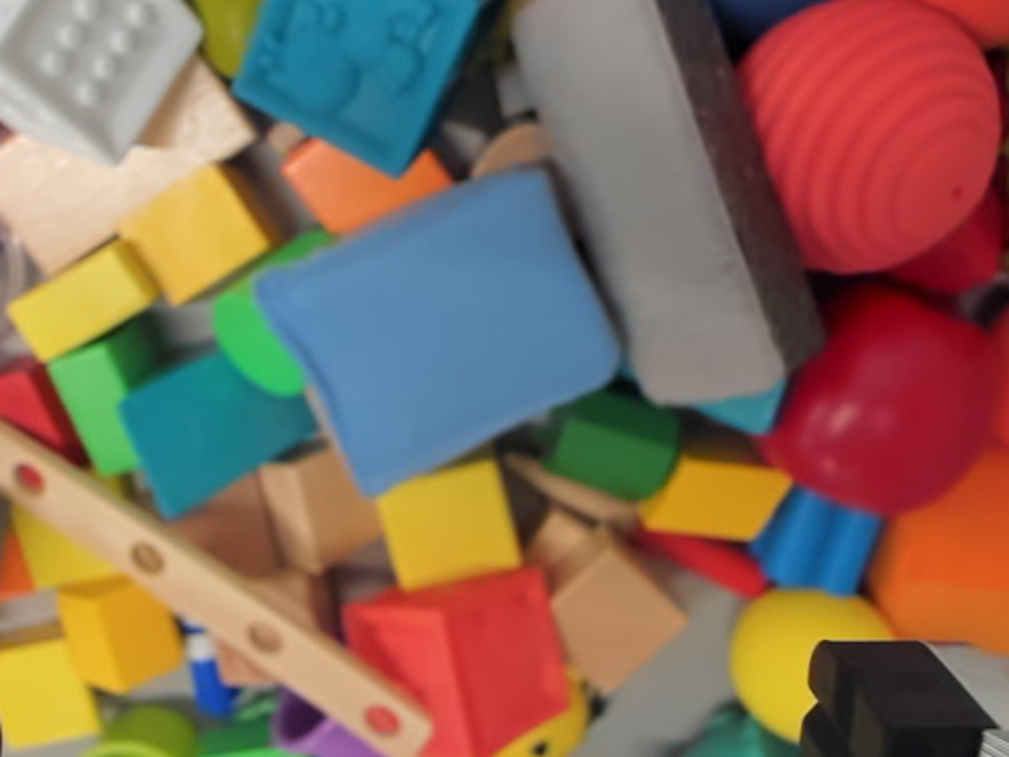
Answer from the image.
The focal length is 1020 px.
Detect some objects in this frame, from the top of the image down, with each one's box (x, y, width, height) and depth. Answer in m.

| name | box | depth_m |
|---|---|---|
| yellow wooden block | [119, 166, 157, 139] | 0.347 |
| yellow wooden block | [8, 240, 149, 121] | 0.346 |
| teal textured block | [119, 353, 196, 166] | 0.355 |
| yellow wooden block | [638, 430, 153, 111] | 0.371 |
| yellow wooden block | [377, 456, 144, 133] | 0.371 |
| yellow wooden block | [57, 577, 127, 117] | 0.396 |

